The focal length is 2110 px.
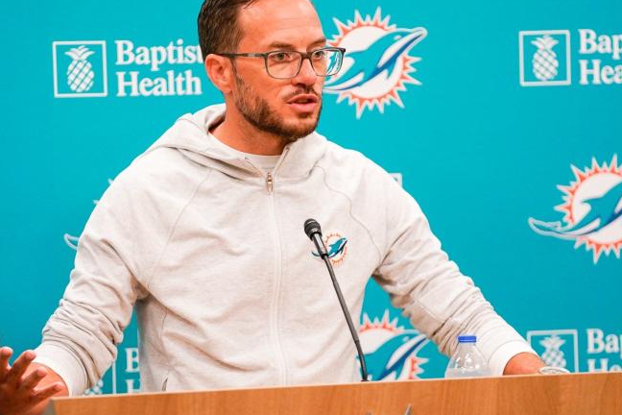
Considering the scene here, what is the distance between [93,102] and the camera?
19.0 feet

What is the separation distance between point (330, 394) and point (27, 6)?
2.88 meters

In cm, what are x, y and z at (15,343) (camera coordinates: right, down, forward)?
(-81, 37, 576)

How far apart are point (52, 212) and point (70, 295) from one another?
95cm

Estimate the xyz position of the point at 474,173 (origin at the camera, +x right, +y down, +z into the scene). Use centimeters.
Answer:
(48, -10, 619)

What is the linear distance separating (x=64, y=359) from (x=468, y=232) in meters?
1.88

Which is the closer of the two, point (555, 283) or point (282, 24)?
point (282, 24)

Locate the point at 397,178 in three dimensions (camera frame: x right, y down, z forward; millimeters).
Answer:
(250, -84, 6075)

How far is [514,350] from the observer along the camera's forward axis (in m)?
4.69

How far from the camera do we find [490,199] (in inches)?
244

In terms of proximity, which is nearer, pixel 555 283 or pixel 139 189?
pixel 139 189

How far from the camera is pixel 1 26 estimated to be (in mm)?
5701

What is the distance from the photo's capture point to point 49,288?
18.9ft

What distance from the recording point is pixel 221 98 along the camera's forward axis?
5957mm

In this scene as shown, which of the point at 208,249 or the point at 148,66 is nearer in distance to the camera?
the point at 208,249

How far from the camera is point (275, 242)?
16.2 feet

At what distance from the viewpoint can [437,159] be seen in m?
6.14

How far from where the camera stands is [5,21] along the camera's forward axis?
5.71 m

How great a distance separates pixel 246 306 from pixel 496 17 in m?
1.67

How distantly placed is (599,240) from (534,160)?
0.32m

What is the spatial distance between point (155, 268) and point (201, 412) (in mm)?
1926
